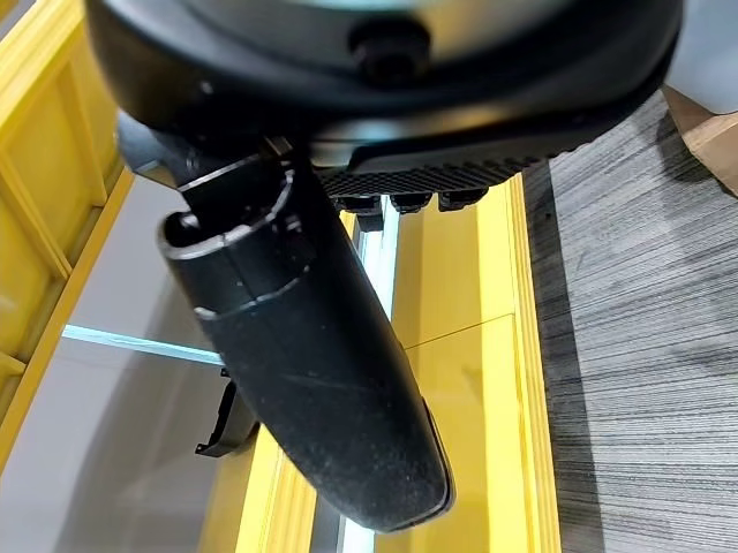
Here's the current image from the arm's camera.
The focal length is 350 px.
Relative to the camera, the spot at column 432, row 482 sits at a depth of 7.8 centimeters.
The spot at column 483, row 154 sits 6.2 centimeters from the camera.
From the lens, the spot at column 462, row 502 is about 59.8 centimeters away.
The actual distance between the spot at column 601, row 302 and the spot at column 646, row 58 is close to 75.7 centimeters.
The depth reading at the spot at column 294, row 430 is 6.3 centimeters.
